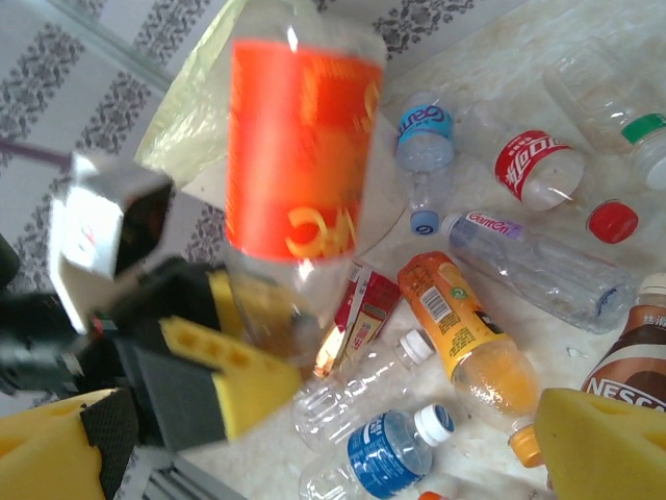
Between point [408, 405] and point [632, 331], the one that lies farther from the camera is point [408, 405].
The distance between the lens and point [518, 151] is 37.3 cm.
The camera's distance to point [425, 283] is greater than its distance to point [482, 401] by 8.0 cm.
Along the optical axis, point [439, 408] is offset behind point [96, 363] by 17.1 cm.
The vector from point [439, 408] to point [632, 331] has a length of 15.8 cm.
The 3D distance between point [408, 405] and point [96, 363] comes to 31.7 cm.
